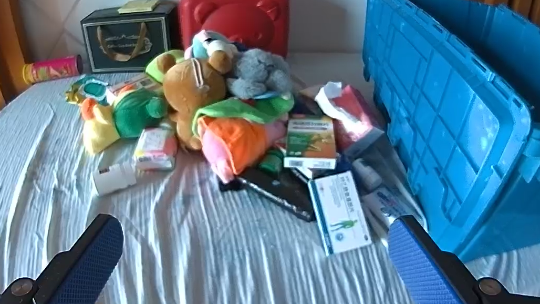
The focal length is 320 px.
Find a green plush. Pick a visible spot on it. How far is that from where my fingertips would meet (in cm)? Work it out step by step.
Where the fingertips would meet: pixel (255, 206), depth ≈ 13.1 cm
Green plush: pixel (137, 111), depth ≈ 60.5 cm
Ahead = object depth − fingertip depth = 60.5 − 13.1 = 47.4 cm
Right of the fingertips ≈ -23.3 cm
Down from the fingertips ≈ -5.6 cm
Straight-line distance = √(ahead² + right² + down²) = √(47.4² + (-23.3)² + (-5.6)²) = 53.1 cm
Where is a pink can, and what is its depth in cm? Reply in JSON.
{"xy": [50, 69], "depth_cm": 87.0}
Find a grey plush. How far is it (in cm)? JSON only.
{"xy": [260, 74], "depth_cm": 57.6}
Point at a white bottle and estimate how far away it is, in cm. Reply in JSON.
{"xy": [113, 179], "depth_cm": 53.5}
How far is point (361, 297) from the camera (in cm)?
39.0
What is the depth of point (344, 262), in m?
0.44
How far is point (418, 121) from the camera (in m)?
0.44
